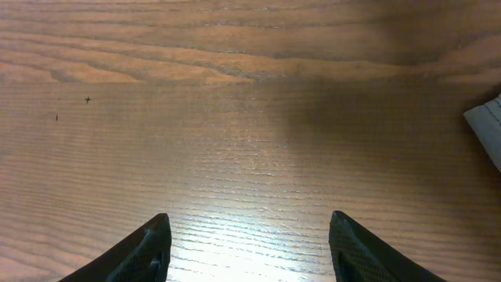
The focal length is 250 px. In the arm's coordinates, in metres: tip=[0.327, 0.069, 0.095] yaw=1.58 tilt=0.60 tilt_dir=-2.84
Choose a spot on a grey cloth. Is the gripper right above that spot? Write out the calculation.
Grey cloth: at (488, 124)
Going straight down, the gripper lands at: (274, 203)
Gap right in the picture: about 0.143 m
Gap up in the picture: about 0.055 m
Picture right, in the arm's axes = (cos(yaw), sin(yaw)) = (cos(1.58), sin(1.58)) = (-0.009, 1.000)
Picture up, in the arm's axes = (-sin(yaw), cos(yaw)) = (-1.000, -0.009)
Move = gap right * picture right + gap up * picture up = 0.143 * (-0.009, 1.000) + 0.055 * (-1.000, -0.009) = (-0.056, 0.143) m
Target = tip + move = (0.327, 0.069) + (-0.056, 0.143) = (0.271, 0.212) m
Distance to move = sqrt((-0.056)^2 + 0.143^2) = 0.154 m
Lined up (within 0.02 m)? 0.154 >= 0.02, so no
